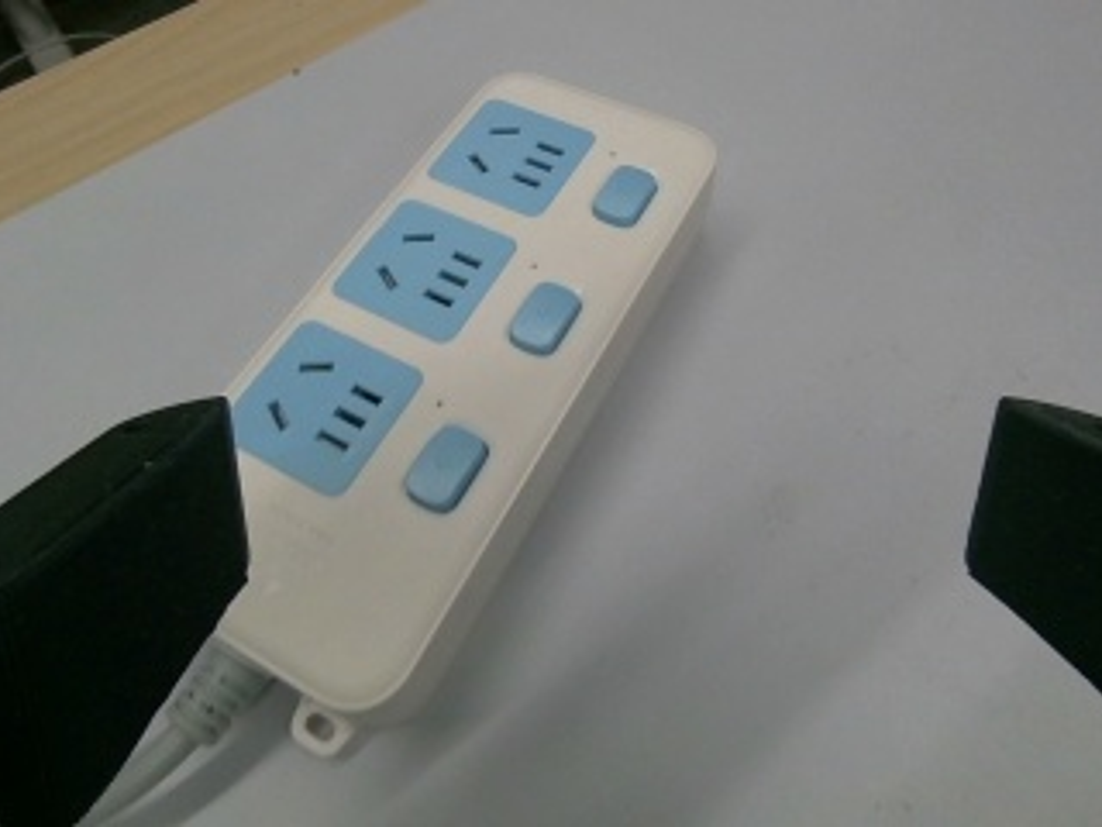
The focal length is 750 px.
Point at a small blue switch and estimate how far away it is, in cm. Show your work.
Pixel: (452, 456)
Edges: (421, 505), (470, 431)
Size in the image = sqrt((470 - 421)^2 + (505 - 431)^2) = 89 px
Actual size: about 1.9 cm
Depth = focal length * actual size / size in the image = 750 * 1.9 / 89 = 16.0 cm
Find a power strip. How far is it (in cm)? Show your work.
Pixel: (414, 394)
Edges: (291, 314), (555, 471)
Size in the image = sqrt((555 - 291)^2 + (471 - 314)^2) = 307 px
Actual size: about 7.3 cm
Depth = focal length * actual size / size in the image = 750 * 7.3 / 307 = 17.8 cm
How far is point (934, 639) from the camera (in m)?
0.17
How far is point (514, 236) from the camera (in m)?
0.18
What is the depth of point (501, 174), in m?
0.20
